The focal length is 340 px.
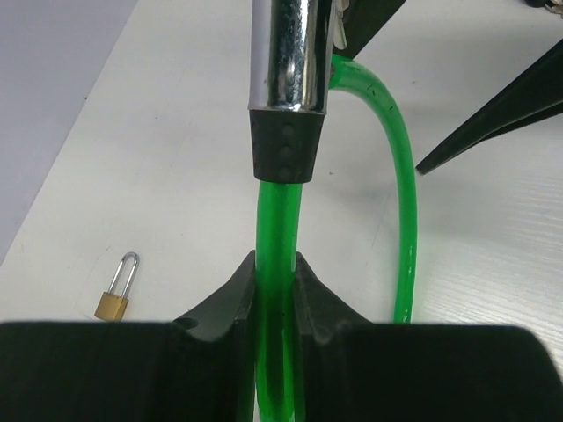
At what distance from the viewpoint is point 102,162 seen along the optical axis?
438mm

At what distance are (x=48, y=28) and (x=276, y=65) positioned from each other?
19.90 inches

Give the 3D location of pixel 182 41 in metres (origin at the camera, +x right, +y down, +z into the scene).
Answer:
(-0.136, -0.234, 0.454)

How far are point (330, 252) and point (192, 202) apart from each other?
0.528 ft

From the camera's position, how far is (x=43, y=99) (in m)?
0.449

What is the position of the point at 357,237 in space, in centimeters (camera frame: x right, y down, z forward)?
(6.1, 1.8, 28.3)

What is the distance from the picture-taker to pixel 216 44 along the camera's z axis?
427 mm

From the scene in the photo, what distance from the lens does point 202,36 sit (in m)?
0.442

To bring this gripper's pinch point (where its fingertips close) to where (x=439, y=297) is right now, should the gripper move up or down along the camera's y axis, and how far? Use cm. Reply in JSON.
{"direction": "down", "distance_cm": 4.1}

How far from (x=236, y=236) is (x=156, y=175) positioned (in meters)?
0.139

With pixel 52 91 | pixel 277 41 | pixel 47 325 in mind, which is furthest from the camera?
pixel 52 91

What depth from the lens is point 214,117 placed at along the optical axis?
1.274 feet

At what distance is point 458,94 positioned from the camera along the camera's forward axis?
0.946 feet

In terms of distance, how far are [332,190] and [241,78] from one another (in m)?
0.185

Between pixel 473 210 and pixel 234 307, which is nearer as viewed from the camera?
pixel 234 307

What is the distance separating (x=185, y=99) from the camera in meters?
0.416

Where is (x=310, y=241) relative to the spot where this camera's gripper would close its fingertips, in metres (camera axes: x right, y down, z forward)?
(0.027, 0.003, 0.148)

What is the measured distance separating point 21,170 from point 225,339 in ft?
1.718

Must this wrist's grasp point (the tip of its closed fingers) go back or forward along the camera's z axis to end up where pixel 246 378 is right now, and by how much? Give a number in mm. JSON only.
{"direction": "back", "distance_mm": 71}

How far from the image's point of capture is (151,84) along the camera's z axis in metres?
0.450

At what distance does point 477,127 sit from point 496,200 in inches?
6.21

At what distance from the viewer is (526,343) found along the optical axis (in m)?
0.034

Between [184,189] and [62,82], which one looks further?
[62,82]

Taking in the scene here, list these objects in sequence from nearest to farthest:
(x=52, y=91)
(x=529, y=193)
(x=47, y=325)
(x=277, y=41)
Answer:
1. (x=47, y=325)
2. (x=277, y=41)
3. (x=529, y=193)
4. (x=52, y=91)

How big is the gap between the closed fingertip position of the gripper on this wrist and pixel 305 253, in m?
0.149

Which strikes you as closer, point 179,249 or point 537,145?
point 537,145

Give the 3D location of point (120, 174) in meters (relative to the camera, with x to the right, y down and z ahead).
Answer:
(-0.202, -0.051, 0.419)
